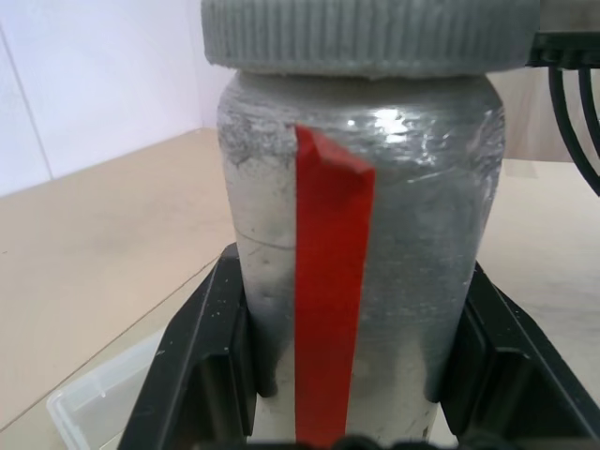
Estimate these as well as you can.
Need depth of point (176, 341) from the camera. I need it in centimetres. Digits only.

6.1

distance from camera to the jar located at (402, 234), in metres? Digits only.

0.053

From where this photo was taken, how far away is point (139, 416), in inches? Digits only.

2.1

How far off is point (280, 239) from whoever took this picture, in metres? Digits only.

0.056

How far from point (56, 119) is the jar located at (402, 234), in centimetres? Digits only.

67.3

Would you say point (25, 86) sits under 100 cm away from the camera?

Yep.

